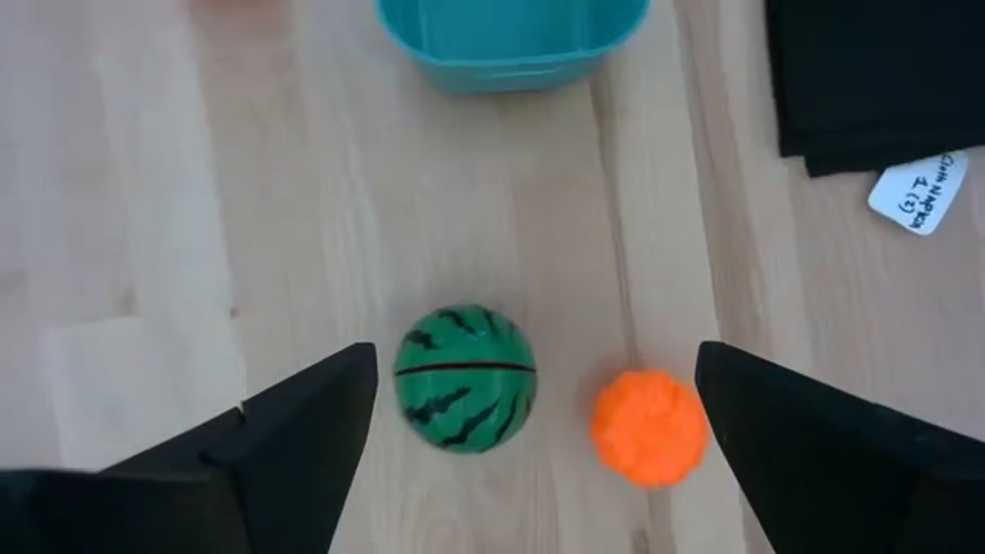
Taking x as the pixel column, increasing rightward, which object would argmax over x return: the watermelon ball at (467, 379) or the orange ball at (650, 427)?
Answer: the orange ball
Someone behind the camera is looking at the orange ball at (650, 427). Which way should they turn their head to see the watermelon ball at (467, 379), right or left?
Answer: left
